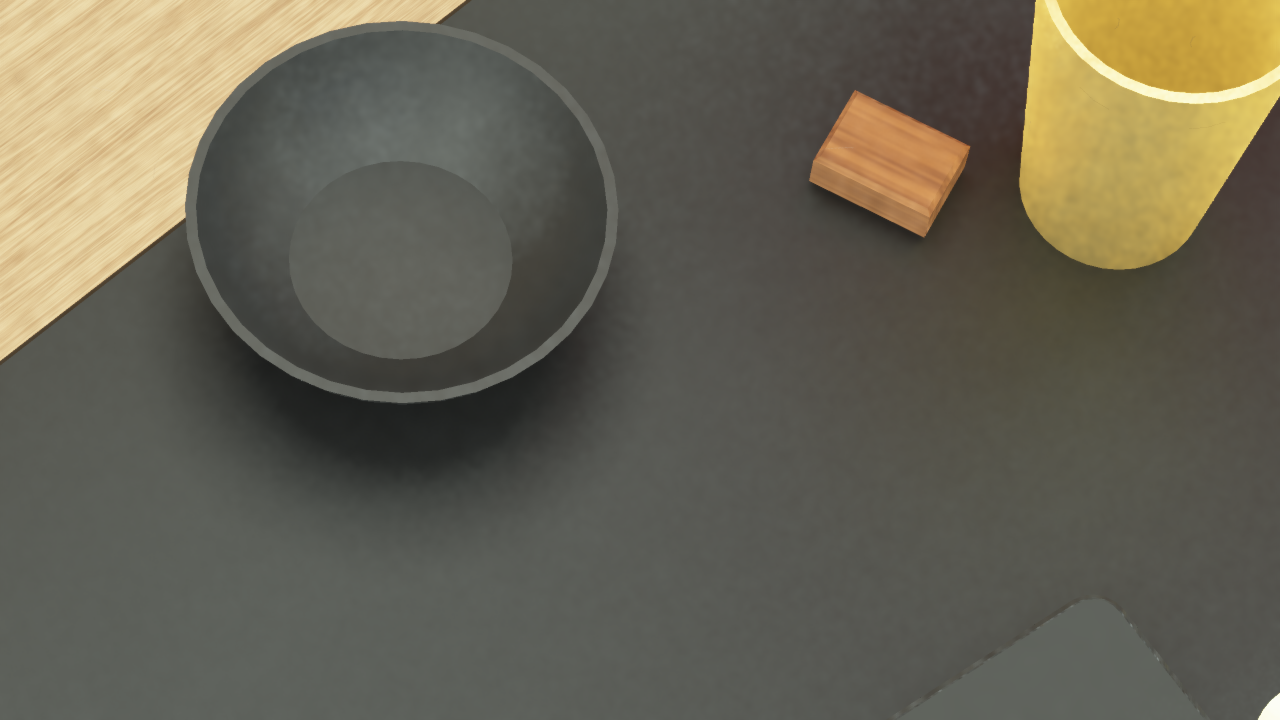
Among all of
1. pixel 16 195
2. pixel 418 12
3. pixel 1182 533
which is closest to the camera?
pixel 1182 533

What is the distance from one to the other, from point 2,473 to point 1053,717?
0.289 metres

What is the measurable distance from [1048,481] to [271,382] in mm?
214

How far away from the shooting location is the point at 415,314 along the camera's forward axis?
116.4cm

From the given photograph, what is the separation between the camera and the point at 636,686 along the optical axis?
1124 mm

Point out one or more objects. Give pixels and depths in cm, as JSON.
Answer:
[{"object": "bowl", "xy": [401, 212], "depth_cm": 117.8}]

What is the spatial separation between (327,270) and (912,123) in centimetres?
16.9

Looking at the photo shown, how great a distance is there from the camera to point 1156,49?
1.181m

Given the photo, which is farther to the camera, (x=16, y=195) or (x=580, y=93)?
(x=16, y=195)

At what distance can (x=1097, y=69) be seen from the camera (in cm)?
108.4

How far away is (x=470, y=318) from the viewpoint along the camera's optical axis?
1.165m

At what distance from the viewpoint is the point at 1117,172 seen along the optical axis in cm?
112.8

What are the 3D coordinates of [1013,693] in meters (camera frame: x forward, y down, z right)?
(1.121, 0.088, 0.099)

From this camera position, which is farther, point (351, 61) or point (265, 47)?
point (265, 47)

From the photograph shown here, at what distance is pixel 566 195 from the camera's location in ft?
3.828

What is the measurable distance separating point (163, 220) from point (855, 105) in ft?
1.865

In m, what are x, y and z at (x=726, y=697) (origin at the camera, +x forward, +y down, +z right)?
(1.125, 0.090, 0.023)

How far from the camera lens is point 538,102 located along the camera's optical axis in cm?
116.9
